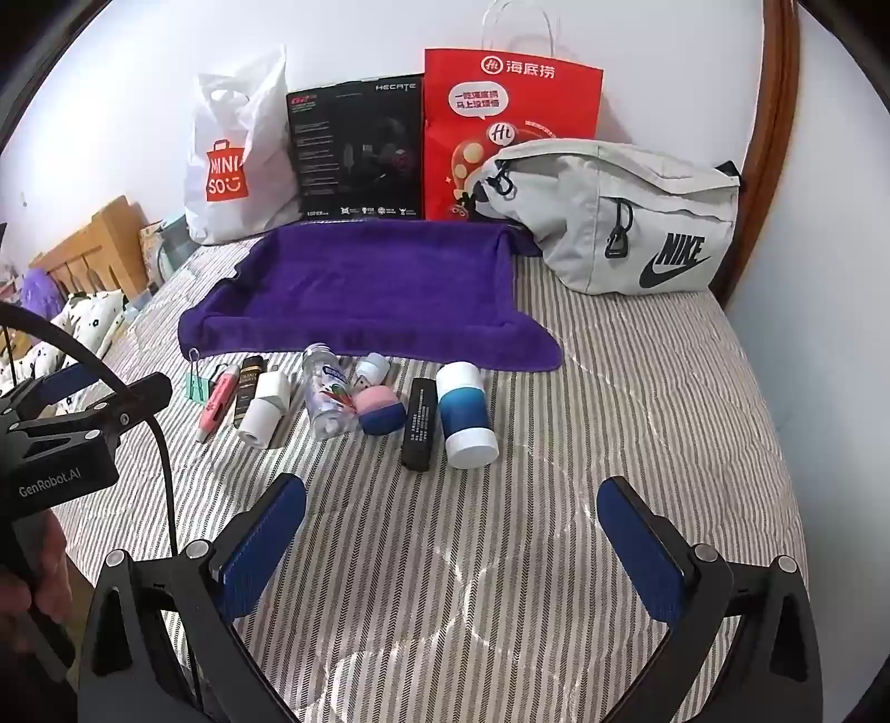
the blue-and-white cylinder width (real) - 3.4 cm
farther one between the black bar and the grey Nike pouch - the grey Nike pouch
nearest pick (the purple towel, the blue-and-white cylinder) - the blue-and-white cylinder
